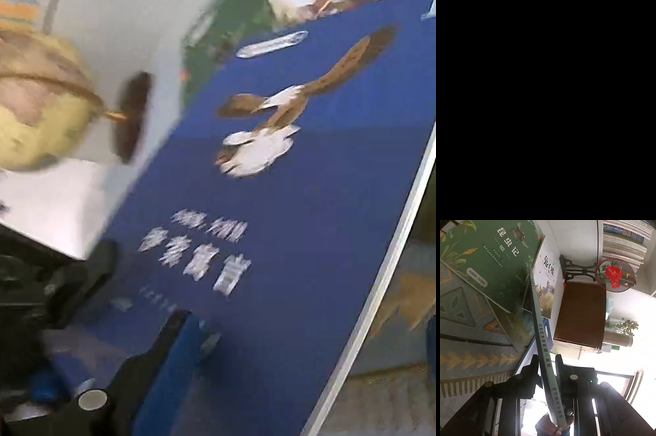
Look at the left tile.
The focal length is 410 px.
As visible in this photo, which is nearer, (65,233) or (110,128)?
(110,128)

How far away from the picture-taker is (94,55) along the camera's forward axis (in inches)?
22.45

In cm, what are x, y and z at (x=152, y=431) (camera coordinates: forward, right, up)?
(8.0, -1.6, -4.6)

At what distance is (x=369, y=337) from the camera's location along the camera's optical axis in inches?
6.70

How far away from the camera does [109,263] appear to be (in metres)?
0.15

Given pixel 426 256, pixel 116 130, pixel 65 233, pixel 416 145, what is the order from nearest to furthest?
pixel 416 145 → pixel 426 256 → pixel 116 130 → pixel 65 233

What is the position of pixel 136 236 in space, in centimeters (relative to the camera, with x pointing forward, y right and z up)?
(19.4, -4.0, -0.9)

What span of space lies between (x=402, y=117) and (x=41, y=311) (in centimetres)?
16.1

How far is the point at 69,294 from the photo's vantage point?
0.17 meters

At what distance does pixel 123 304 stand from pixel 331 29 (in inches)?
6.23

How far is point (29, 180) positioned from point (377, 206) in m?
2.03

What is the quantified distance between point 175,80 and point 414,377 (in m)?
0.39

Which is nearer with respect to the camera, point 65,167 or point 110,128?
point 110,128

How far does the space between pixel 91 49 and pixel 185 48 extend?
23.1 cm

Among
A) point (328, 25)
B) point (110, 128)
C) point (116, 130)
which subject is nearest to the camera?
point (328, 25)

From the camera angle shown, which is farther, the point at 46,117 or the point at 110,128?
the point at 110,128

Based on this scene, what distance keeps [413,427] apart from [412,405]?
0.035 ft

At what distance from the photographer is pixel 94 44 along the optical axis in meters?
0.55

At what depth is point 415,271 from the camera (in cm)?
15.1

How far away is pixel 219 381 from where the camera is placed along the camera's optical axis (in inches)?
4.47

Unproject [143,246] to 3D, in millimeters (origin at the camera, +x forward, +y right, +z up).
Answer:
(184, -34, -13)

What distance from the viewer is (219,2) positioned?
35.2 cm

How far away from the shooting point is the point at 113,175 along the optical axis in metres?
0.67
